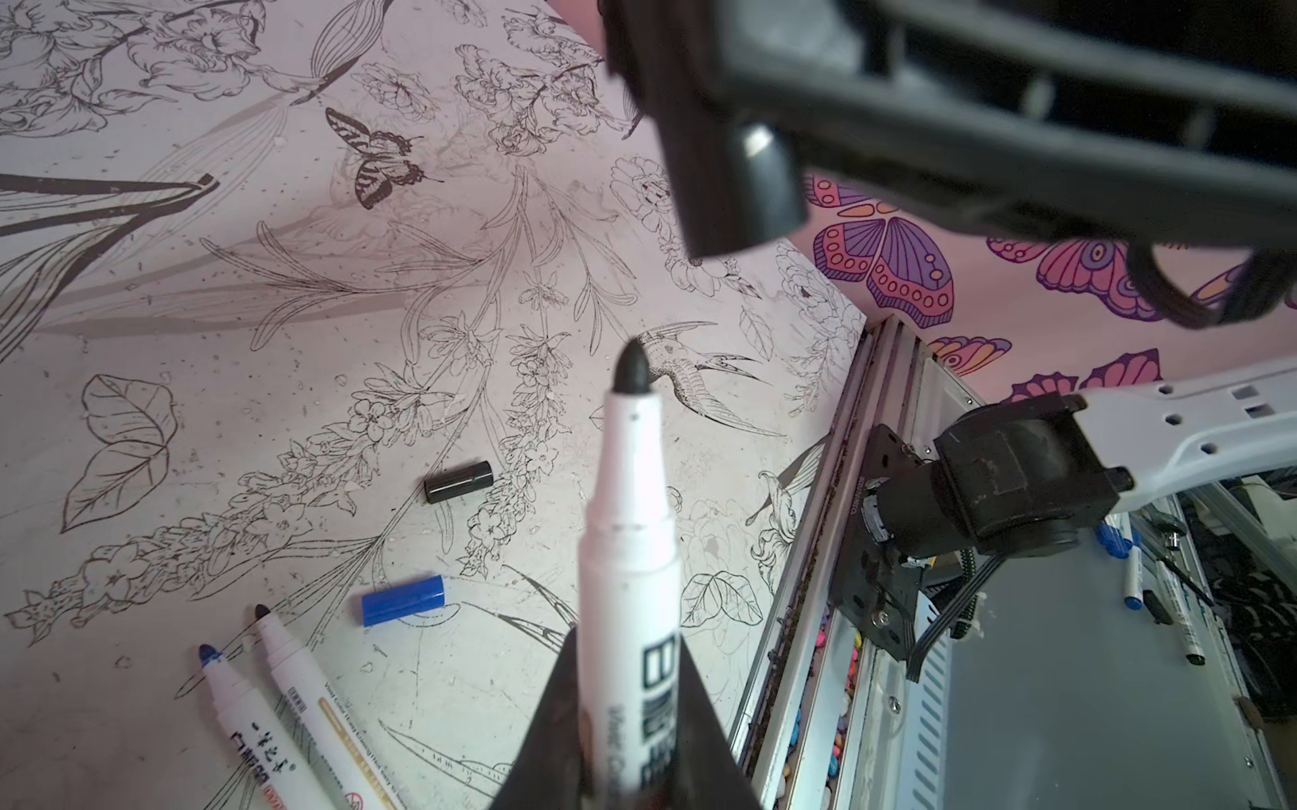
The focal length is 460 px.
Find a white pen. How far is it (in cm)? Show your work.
Location: (628, 744)
Edges: (578, 573), (681, 574)
Apparent size = sqrt((681 - 578)^2 + (574 - 573)^2) = 103 px
Physical size: about 1.2 cm
Distance from the camera = focal length * physical size / apparent size = 460 * 1.2 / 103 = 5.4 cm
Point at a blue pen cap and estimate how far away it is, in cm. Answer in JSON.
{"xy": [416, 597], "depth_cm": 21.1}
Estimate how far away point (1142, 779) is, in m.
0.395
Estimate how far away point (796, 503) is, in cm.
36.5
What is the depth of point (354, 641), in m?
0.203
